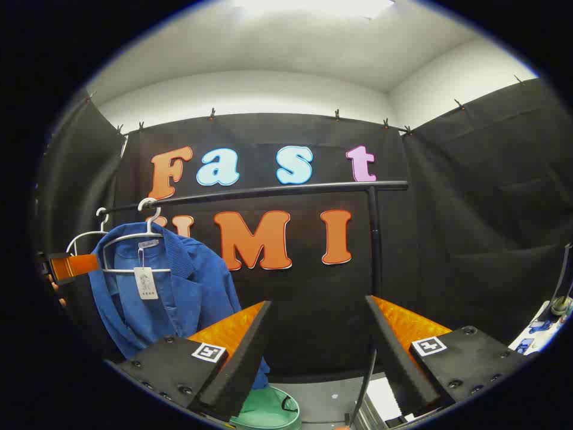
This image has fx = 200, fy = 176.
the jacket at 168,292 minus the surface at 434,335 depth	323mm.
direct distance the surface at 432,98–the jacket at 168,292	2447mm.
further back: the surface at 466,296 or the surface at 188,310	The surface at 466,296.
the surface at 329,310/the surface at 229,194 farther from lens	The surface at 329,310.
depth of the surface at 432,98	1138mm.
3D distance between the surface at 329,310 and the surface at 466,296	790mm.
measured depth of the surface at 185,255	416mm.
